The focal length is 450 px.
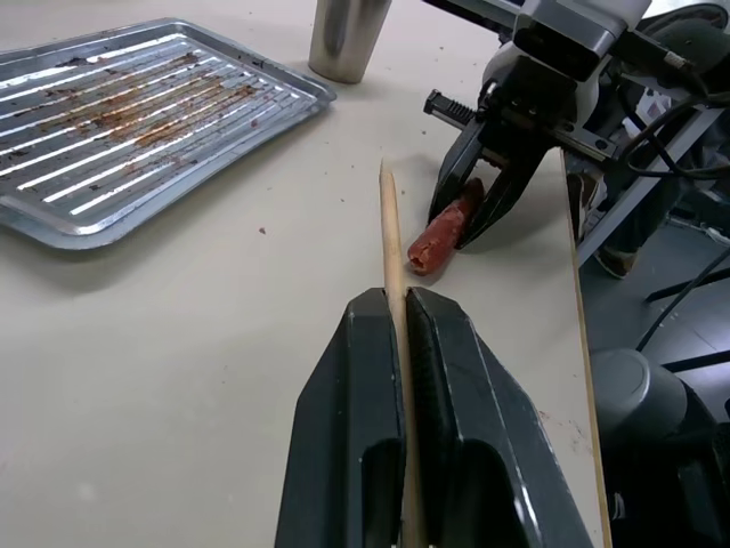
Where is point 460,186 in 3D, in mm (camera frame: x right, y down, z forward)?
(53, -50, 246)

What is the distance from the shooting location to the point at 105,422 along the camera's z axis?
0.122 metres

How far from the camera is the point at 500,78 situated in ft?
0.748

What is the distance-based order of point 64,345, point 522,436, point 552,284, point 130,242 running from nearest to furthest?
point 522,436
point 64,345
point 130,242
point 552,284

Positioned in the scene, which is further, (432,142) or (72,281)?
(432,142)

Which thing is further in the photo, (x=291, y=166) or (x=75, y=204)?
(x=291, y=166)

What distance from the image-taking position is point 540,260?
0.245m

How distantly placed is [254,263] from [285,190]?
0.058 m

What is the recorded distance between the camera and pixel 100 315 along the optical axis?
144 millimetres

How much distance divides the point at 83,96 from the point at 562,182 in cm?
31.4

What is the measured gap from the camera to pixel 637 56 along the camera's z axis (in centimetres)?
19.9

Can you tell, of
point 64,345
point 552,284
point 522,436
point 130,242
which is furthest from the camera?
point 552,284

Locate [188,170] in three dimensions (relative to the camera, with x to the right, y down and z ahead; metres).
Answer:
(-0.081, -0.049, 0.206)

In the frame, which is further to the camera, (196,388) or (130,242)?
(130,242)

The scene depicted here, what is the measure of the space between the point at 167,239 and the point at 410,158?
17.0cm

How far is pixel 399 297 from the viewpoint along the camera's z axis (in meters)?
0.099

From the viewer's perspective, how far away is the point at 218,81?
0.290 metres

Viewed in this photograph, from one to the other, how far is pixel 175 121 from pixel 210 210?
7.9 centimetres

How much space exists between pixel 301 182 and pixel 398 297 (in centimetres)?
15.3

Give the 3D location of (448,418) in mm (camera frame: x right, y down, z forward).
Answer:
(12, 19, 61)

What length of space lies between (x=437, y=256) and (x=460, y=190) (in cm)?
5.6

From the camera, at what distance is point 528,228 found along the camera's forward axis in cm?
26.7

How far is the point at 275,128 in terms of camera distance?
25.2 cm
